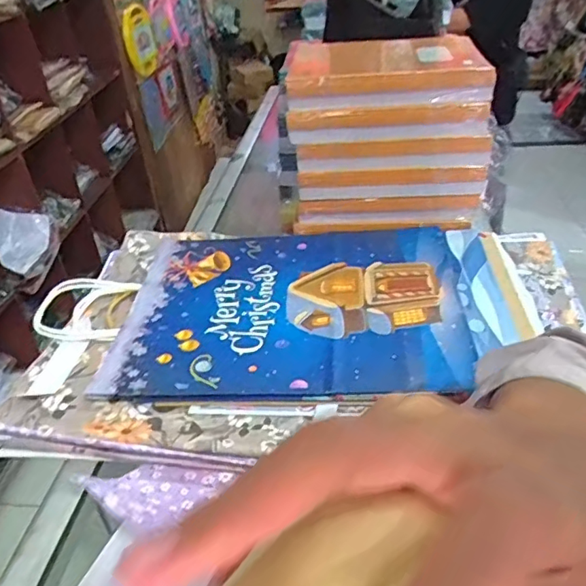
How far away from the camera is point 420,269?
1.873 ft

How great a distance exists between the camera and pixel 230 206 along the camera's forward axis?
6.250ft

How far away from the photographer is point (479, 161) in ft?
1.996

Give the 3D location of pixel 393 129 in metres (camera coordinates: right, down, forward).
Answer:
(0.110, -0.179, 0.596)

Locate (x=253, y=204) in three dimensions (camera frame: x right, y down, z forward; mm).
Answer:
(-130, -293, 1813)

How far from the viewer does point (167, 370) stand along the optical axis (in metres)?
0.473

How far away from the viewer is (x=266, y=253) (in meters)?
0.621

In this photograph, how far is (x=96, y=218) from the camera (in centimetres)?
200.2

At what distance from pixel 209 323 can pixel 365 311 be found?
152mm

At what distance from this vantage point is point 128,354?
1.628 feet

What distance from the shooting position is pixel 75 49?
5.495 feet

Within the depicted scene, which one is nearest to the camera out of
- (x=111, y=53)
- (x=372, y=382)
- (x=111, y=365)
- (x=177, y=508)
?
(x=177, y=508)

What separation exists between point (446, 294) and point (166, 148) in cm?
211.9

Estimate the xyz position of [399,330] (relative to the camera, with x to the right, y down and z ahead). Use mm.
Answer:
(97, 34, 498)

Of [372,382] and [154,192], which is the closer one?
[372,382]

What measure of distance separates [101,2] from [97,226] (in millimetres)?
747

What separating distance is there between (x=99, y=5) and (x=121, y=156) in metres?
0.536

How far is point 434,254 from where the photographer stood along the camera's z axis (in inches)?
23.02

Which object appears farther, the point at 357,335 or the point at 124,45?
the point at 124,45

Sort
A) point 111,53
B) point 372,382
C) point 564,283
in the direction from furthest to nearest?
point 111,53, point 564,283, point 372,382

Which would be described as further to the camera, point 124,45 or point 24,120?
point 124,45

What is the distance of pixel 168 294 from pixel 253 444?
221mm

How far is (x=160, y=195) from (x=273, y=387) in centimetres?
211.2
